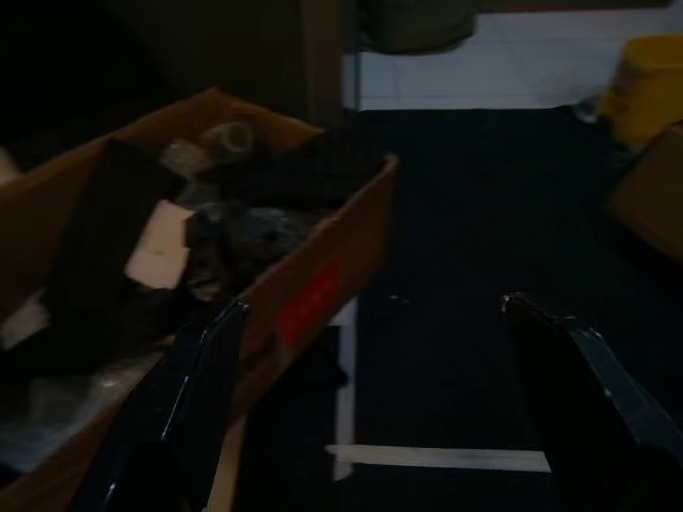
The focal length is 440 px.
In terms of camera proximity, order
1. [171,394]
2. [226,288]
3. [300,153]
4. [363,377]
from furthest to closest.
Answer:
1. [363,377]
2. [300,153]
3. [226,288]
4. [171,394]

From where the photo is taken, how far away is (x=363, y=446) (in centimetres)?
81.2

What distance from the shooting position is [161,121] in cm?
56.6

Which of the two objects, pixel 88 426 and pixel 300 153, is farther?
pixel 300 153

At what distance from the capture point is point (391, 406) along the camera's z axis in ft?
2.822

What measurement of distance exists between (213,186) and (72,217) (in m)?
0.172

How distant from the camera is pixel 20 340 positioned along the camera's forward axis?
0.497 meters

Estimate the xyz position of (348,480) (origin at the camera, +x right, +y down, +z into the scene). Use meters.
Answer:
(0.003, 0.399, 0.773)

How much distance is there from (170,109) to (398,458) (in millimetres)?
687

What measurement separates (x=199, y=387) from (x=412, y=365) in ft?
2.895

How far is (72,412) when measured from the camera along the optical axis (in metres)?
0.390

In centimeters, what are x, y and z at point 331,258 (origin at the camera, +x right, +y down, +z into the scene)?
(-1.6, 0.3, 45.8)

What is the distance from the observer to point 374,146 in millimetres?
485

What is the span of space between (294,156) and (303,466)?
0.573 meters

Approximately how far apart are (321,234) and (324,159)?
117 mm

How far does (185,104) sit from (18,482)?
0.471 meters

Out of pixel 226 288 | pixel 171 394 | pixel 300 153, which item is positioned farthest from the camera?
pixel 300 153

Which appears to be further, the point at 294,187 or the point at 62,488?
the point at 294,187

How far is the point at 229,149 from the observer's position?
0.522 m

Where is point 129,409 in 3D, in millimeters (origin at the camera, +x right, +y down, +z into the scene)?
(-35, 25, 69)

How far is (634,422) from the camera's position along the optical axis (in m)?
0.065

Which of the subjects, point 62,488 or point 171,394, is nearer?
point 171,394

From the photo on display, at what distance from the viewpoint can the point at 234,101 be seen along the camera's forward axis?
59.6 cm
